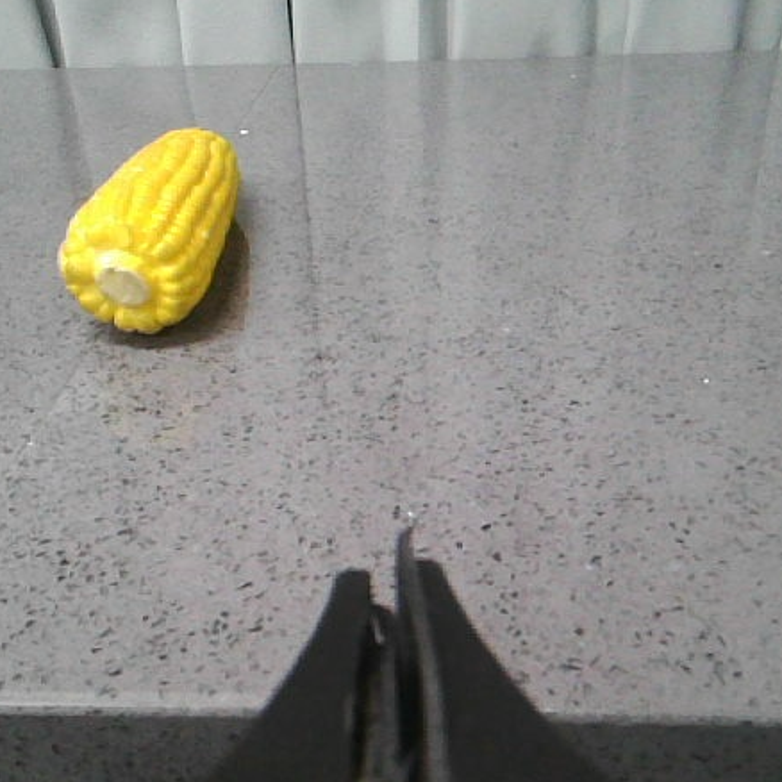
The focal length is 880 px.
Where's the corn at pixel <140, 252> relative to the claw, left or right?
Left.
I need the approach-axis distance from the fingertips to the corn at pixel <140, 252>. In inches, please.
Approx. 7.8 in.
